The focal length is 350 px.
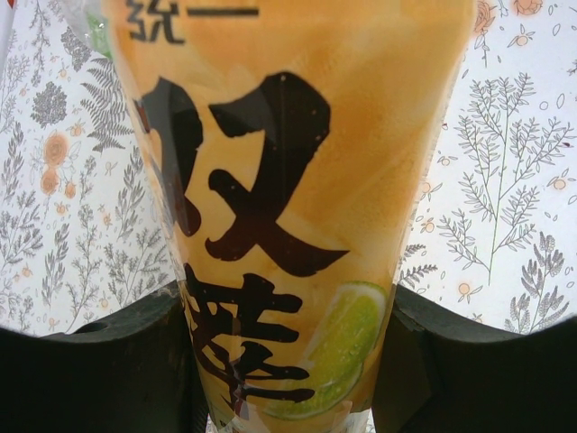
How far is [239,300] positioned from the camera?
7.0 centimetres

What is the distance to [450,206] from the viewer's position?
0.293 meters

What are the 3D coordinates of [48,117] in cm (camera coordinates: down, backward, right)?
(-12.8, -44.9, -30.5)

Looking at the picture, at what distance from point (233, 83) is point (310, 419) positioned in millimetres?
82

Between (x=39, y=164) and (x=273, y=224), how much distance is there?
1.666 ft

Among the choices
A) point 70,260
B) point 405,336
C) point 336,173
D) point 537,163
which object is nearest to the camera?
point 336,173

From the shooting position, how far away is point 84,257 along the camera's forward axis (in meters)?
0.422

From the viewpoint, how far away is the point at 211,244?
64mm

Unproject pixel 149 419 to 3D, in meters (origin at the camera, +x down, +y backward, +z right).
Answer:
(0.041, -0.071, -0.028)

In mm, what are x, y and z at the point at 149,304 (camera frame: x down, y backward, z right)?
(22, -88, -34)

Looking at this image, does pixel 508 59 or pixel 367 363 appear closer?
pixel 367 363

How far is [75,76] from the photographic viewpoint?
43.6 cm

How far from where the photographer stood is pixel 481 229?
28.5 cm

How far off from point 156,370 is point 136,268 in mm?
352

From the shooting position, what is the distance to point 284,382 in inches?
3.21

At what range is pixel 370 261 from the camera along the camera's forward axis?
2.68 inches

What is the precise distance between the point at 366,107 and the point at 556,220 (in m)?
0.294

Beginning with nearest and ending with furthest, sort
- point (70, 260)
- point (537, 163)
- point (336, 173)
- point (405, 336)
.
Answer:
1. point (336, 173)
2. point (405, 336)
3. point (537, 163)
4. point (70, 260)

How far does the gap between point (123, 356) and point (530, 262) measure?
305 mm

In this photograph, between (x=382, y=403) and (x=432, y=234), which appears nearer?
(x=382, y=403)

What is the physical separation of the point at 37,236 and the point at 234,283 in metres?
0.490

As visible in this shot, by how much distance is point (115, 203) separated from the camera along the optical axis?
16.09 inches

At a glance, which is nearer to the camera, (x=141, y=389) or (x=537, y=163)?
(x=141, y=389)
